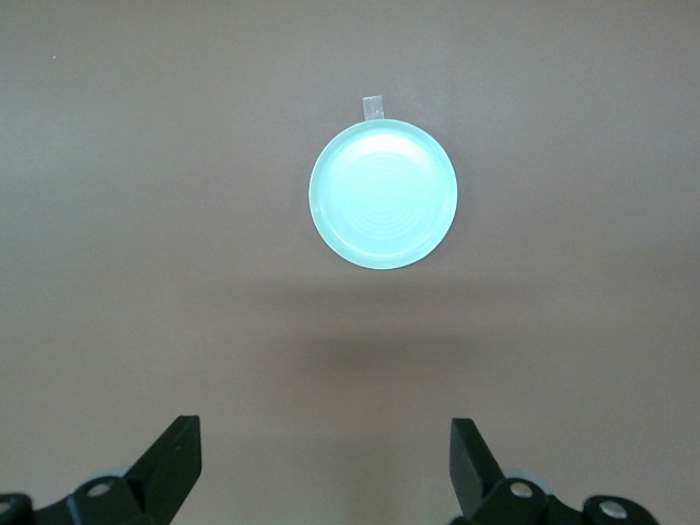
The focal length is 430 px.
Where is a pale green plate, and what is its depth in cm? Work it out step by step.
Position in the image: (384, 195)
Edge pixels: (337, 254), (428, 133)
Span in the image = √((428 − 337)² + (254 − 133)²) = 151 px
Physical span ≈ 18.8 cm
Distance = focal length × physical span ÷ span in the image = 430 × 18.8 ÷ 151 = 53.5 cm
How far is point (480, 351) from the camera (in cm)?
56.8
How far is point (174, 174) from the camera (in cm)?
55.7
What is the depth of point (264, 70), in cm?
52.1
